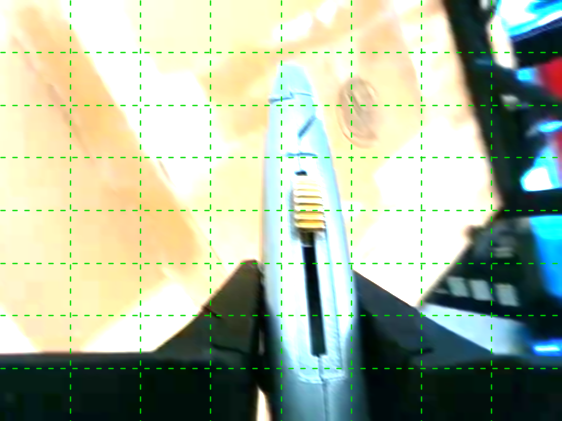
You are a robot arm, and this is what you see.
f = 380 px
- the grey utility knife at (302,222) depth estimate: 8.2 cm
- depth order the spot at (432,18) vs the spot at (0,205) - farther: the spot at (432,18)
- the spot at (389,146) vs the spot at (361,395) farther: the spot at (389,146)
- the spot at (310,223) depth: 8.2 cm
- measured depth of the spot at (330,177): 9.0 cm
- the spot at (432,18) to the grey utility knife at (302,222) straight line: 59.1 cm
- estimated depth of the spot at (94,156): 27.1 cm
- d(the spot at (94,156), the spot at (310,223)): 24.2 cm
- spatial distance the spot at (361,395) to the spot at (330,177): 4.6 cm
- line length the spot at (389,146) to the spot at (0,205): 41.5 cm
